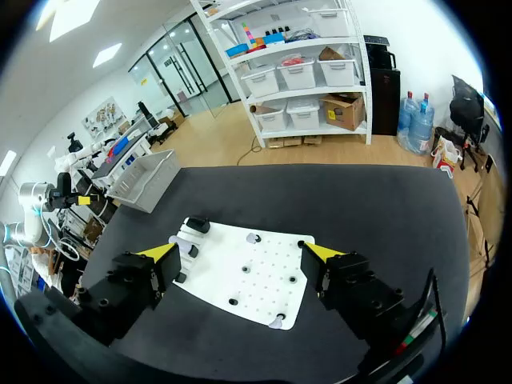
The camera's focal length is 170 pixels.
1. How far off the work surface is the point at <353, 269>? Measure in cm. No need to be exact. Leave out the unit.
19
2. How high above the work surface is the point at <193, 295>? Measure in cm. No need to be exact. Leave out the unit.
0
